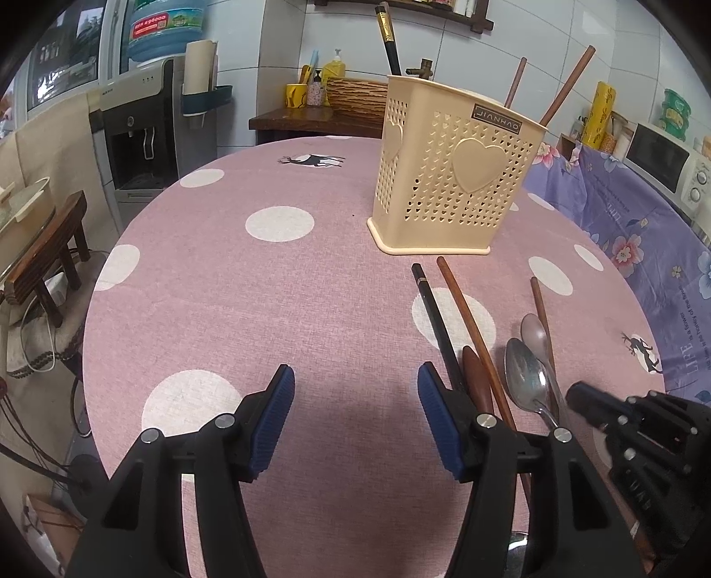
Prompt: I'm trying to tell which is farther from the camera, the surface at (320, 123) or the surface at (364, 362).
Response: surface at (320, 123)

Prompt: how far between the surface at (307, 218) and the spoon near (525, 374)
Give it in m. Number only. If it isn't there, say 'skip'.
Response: 0.243

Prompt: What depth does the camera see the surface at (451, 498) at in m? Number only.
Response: 0.111

